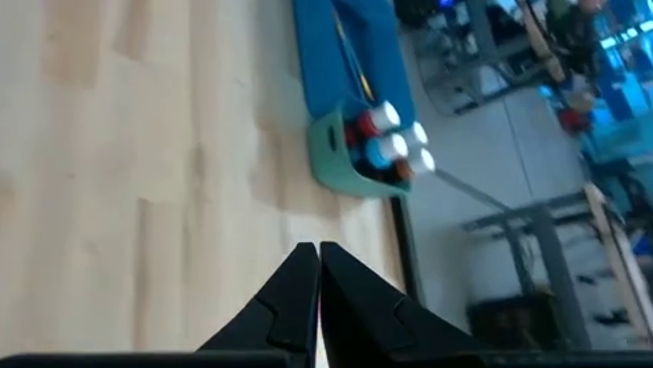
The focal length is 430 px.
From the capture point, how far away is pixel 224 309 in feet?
1.211

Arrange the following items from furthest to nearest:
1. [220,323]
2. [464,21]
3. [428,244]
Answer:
[464,21]
[428,244]
[220,323]

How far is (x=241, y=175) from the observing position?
0.438m

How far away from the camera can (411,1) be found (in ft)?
11.979

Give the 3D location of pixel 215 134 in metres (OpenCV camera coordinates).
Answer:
(-0.112, -0.050, 0.427)

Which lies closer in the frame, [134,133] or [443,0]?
[134,133]

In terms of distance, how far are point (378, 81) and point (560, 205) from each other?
9.191ft

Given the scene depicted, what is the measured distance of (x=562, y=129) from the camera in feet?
16.881

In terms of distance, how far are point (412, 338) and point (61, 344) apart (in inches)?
11.09

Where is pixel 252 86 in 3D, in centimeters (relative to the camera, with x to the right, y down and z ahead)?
(-8.7, -11.3, 49.8)

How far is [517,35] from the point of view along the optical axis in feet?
11.004

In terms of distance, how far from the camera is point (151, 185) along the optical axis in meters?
0.350

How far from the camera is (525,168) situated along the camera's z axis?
4580mm

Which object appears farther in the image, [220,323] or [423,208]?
[423,208]

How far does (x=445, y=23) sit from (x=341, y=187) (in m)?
3.625

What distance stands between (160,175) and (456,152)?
3.405 m

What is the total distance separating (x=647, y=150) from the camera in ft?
13.951

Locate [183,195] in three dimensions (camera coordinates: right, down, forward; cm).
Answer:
(-12.7, 1.0, 37.3)

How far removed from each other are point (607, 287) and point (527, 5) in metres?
2.000

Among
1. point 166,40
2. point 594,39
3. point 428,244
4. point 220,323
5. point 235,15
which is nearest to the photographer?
point 220,323

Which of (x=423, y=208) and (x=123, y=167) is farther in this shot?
(x=423, y=208)

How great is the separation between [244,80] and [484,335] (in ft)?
8.890

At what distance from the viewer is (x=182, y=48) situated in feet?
1.406
